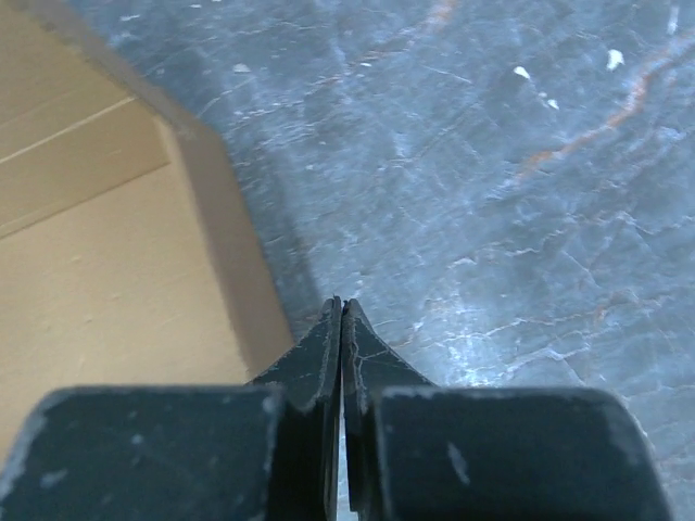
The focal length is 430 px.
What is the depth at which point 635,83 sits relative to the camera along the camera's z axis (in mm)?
223

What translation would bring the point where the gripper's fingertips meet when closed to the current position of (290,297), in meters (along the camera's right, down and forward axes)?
(-0.031, 0.004, 0.097)

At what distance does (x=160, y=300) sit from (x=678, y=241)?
29.1cm

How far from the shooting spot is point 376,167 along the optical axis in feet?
0.790

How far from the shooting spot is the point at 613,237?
0.223 meters

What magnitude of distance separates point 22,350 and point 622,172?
374 millimetres

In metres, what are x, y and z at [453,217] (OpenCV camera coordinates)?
(0.059, -0.025, 0.235)

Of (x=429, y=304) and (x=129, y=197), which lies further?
(x=129, y=197)

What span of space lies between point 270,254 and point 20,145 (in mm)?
128

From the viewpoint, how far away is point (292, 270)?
0.247 metres

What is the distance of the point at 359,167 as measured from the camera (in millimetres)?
242

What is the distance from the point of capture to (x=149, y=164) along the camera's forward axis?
25.0 cm

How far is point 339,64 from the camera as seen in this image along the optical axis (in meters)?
0.245

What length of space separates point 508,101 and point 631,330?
139 mm

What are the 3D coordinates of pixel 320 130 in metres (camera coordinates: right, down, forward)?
(-0.015, -0.076, 0.246)

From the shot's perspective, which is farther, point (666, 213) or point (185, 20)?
point (185, 20)

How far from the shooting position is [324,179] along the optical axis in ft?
0.803

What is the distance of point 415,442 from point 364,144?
0.739ft

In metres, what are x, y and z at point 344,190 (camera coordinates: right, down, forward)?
(-0.001, -0.041, 0.243)

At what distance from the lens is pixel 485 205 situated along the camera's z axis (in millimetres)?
232

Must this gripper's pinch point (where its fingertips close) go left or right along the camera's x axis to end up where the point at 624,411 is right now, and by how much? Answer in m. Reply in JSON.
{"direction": "right", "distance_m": 0.024}

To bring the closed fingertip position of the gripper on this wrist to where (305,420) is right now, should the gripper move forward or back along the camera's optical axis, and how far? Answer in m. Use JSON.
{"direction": "back", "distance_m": 0.106}

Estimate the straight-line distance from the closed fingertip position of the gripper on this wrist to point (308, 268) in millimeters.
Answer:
99

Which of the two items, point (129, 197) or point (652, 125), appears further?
point (129, 197)

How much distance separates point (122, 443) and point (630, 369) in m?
0.255
